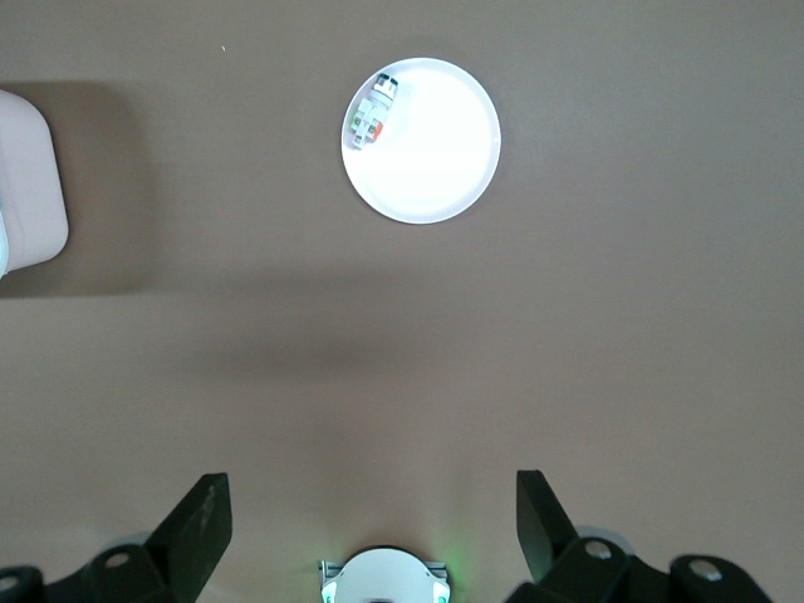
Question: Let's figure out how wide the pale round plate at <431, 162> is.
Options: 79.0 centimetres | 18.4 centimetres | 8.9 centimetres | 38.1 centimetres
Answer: 18.4 centimetres

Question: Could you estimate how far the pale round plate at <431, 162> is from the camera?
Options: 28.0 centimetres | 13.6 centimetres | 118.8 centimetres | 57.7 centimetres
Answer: 57.7 centimetres

